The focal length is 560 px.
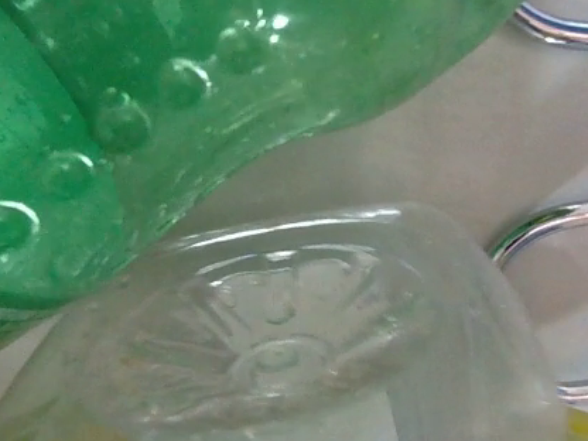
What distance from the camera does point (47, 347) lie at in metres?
0.10

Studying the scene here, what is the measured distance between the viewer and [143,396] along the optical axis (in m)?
0.10

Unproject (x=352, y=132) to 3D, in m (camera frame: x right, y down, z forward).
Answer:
(0.010, -0.016, 0.099)

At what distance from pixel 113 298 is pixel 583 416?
0.08 m

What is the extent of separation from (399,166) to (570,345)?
0.05m

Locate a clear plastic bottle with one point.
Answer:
(266, 379)

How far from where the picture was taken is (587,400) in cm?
11.2

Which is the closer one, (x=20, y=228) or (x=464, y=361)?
(x=20, y=228)

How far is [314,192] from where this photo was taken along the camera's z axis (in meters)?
0.10

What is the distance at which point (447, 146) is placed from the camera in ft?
0.33

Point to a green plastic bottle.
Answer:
(139, 68)

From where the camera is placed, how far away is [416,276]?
0.10 m

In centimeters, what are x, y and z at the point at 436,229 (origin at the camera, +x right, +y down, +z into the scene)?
(2.6, 0.2, 10.2)

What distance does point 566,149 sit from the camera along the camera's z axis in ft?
0.33

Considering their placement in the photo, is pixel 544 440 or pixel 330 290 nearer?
pixel 544 440

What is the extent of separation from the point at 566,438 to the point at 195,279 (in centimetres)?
6.4

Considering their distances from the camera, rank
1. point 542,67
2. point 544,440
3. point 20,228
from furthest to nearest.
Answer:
point 542,67, point 544,440, point 20,228

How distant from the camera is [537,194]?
4.01 inches

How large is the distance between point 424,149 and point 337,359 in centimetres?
4.1
